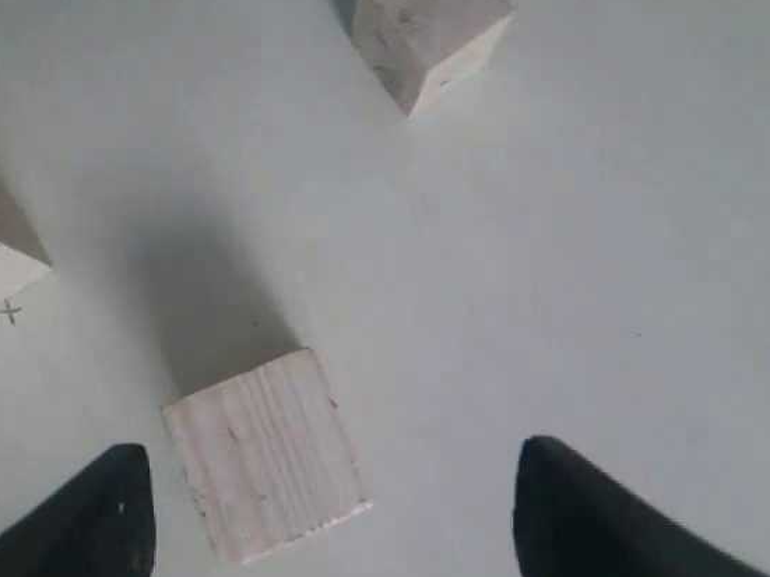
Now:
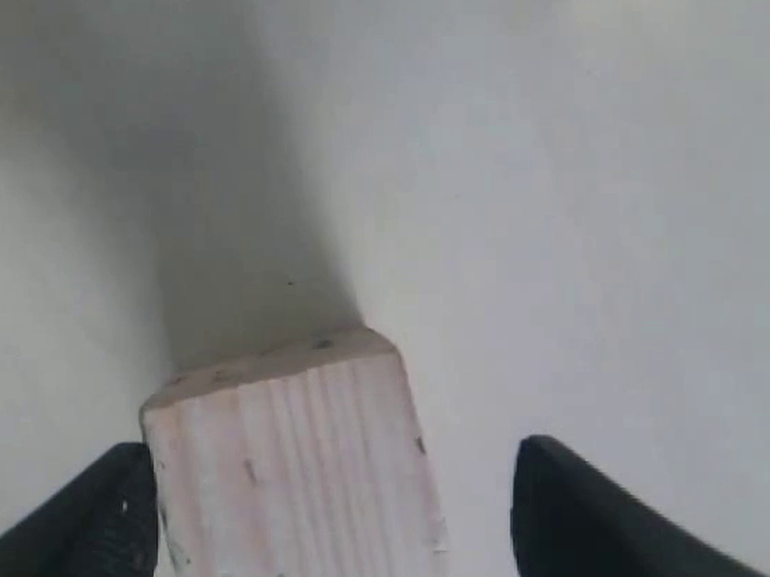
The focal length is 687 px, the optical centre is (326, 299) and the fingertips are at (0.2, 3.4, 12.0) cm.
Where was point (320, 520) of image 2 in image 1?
[280, 459]
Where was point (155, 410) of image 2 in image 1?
[169, 406]
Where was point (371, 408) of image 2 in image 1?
[299, 384]
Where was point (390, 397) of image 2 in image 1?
[309, 375]
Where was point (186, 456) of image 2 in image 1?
[192, 430]
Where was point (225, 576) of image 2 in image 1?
[227, 502]
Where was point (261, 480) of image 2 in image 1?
[240, 439]
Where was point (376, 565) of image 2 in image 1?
[319, 482]
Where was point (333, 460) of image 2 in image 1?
[281, 420]
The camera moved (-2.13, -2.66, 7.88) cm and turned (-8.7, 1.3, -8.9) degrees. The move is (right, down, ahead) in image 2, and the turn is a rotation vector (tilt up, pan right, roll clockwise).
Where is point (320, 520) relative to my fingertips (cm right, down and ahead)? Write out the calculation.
Same point in image 1: (280, 459)
Lens distortion: small
With the camera's turn undone = (280, 459) rotated by (8.7, -1.3, 8.9) degrees = (250, 343)
Parallax in y = 343 - 520 = -177 px
Pixels from centre = 343 - 299 = 44 px
Depth = (focal length × move down - pixels from centre × move ahead) / parallax = (687 × (-2.66) - 44 × 7.88) / (-177) = (-1827.42 - 346.72) / (-177) = -2174.14 / (-177) = 12.3 cm
Right of the camera = (x - centre x) × depth / focal length = (320 - 326) × 12.3 / 687 = -0.1 cm
Down from the camera = (y - centre y) × depth / focal length = (520 - 299) × 12.3 / 687 = 4.0 cm
From the fingertips = (right, down, depth) - fingertips = (-0.1, 4.0, 12.3) - (0.2, 3.4, 12.0) = (-0.3, 0.6, 0.3) cm
If I closed now, would that point be between the fingertips? yes
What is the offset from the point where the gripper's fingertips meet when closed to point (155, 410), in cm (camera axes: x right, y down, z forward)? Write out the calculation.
Same point in image 1: (169, 406)
Lens distortion: small
With the camera's turn undone = (169, 406) rotated by (8.7, -1.3, 8.9) degrees = (148, 275)
Parallax in y = 275 - 410 = -135 px
Pixels from centre = 275 - 299 = -24 px
Depth = (focal length × move down - pixels from centre × move ahead) / parallax = (687 × (-2.66) - (-24) × 7.88) / (-135) = (-1827.42 - (-189.12)) / (-135) = -1638.3 / (-135) = 12.1 cm
Right of the camera = (x - centre x) × depth / focal length = (155 - 326) × 12.1 / 687 = -3.0 cm
Down from the camera = (y - centre y) × depth / focal length = (410 - 299) × 12.1 / 687 = 2.0 cm
From the fingertips = (right, down, depth) - fingertips = (-3.0, 2.0, 12.1) - (0.2, 3.4, 12.0) = (-3.2, -1.4, 0.1) cm
If I closed now, would that point be between the fingertips? maybe
